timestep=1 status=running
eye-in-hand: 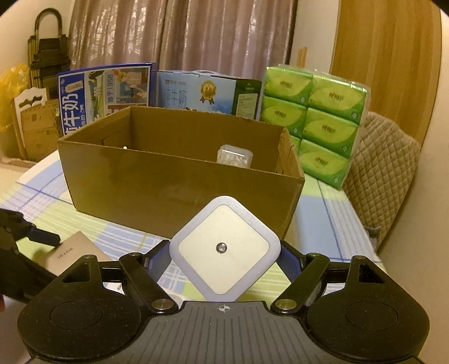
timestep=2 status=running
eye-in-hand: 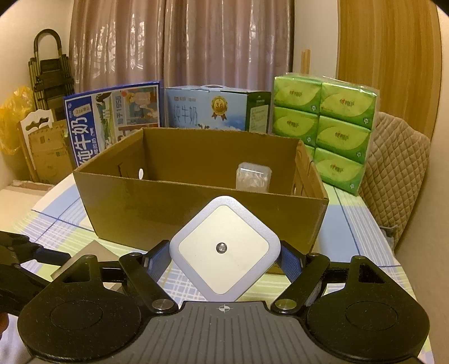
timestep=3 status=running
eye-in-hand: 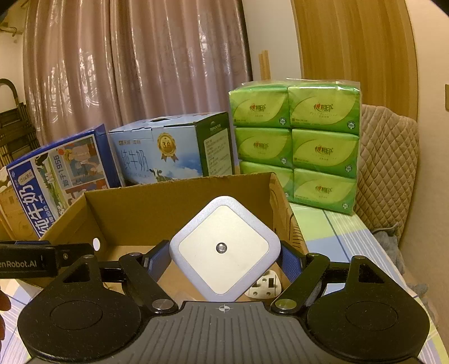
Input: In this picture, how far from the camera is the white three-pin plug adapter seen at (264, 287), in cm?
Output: 25.0 cm.
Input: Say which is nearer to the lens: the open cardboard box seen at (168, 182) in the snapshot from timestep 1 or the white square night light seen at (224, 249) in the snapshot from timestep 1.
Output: The white square night light is nearer the lens.
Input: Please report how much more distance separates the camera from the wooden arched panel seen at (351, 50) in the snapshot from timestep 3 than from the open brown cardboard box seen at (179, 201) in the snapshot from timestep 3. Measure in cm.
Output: Around 8.5 cm deeper.
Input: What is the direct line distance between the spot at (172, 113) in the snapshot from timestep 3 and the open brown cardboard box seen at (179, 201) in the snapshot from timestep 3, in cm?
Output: Estimated: 112.5 cm.
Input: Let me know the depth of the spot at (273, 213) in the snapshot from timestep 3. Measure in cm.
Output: Its depth is about 30.1 cm.
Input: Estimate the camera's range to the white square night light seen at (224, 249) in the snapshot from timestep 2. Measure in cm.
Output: I'd estimate 12.3 cm.
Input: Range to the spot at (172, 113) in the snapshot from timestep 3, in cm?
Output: 127.0 cm or so.
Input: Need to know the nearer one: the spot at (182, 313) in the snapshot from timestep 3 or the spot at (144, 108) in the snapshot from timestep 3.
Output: Going with the spot at (182, 313) in the snapshot from timestep 3.
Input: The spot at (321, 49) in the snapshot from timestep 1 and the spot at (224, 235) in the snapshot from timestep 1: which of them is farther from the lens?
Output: The spot at (321, 49) in the snapshot from timestep 1, it's more distant.
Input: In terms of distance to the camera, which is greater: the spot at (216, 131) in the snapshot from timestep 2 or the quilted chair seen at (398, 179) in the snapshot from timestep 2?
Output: The quilted chair seen at (398, 179) in the snapshot from timestep 2 lies farther out.
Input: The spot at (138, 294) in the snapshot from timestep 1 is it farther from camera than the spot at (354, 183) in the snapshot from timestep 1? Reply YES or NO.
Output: NO
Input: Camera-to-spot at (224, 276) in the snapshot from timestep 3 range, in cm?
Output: About 11.5 cm from the camera.
